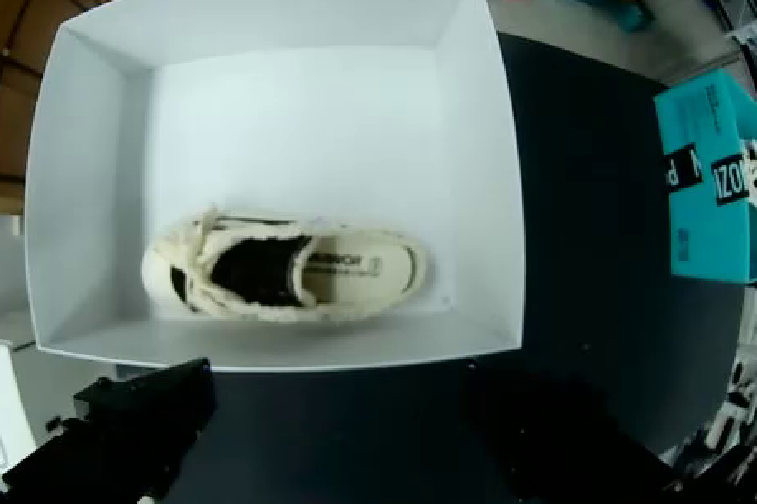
(1) Imagine someone sliding the insole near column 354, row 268 over to the shoe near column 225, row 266. Right or left, in the image?
Solution: Left
(2) Is the shoe less than 20 cm wide from edge to edge? (Y/N)
Solution: Y
(3) I need the image direction: is the shoe up or down from the white box near column 333, row 90 in this shot?
Solution: Down
(4) Considering only the image's vertical axis, to reach the insole, which way does the white box near column 333, row 90 need to move?
Solution: Down
